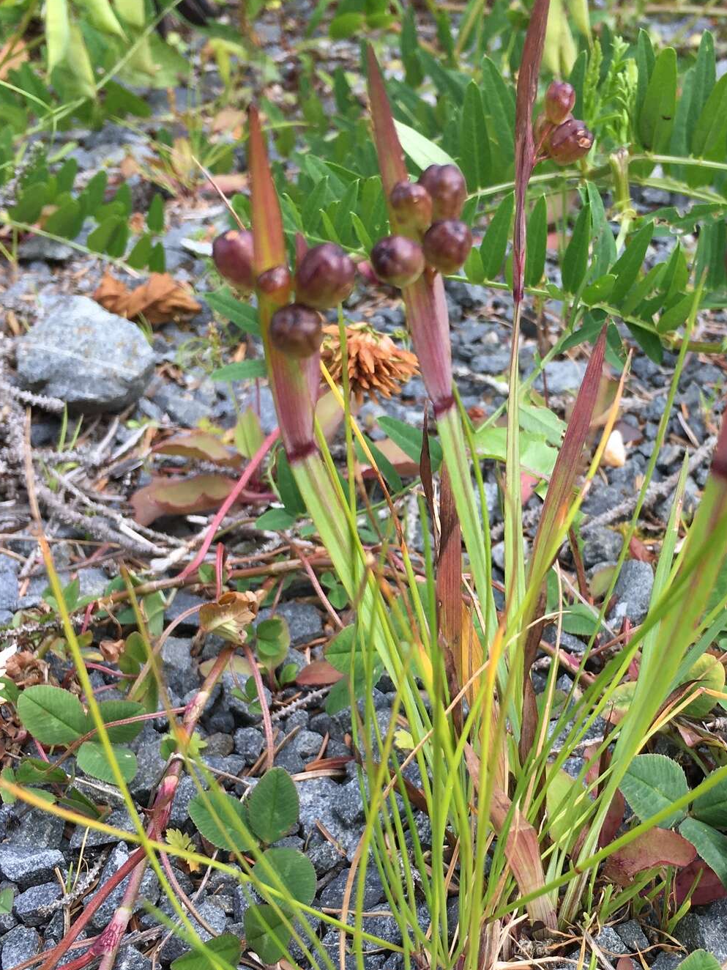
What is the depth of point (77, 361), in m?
0.274
